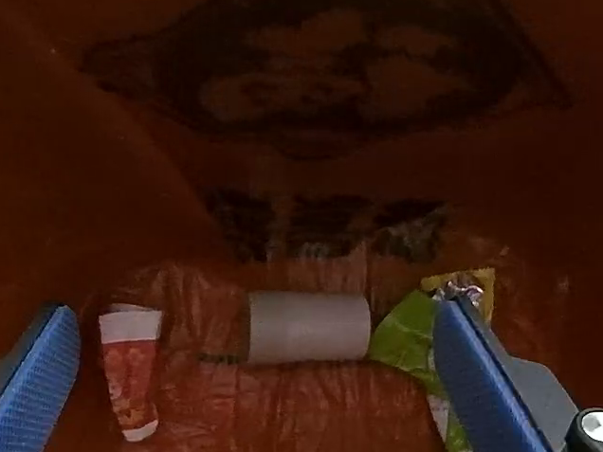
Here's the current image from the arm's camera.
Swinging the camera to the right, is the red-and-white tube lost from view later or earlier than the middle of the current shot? Earlier.
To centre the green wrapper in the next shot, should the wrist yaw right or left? Right.
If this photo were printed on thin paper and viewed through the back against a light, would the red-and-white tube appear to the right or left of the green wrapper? Right.
